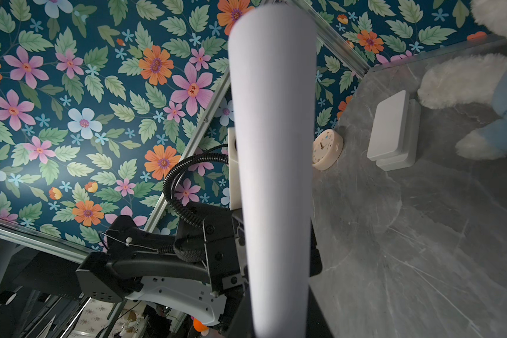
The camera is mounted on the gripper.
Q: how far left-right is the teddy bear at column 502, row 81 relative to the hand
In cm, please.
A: For the teddy bear at column 502, row 81: 27.1 centimeters to the right.
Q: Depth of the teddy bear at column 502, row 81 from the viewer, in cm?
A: 23.4 centimeters or so.
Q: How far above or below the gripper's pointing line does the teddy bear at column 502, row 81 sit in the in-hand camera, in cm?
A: Estimate: 7.3 centimeters up.
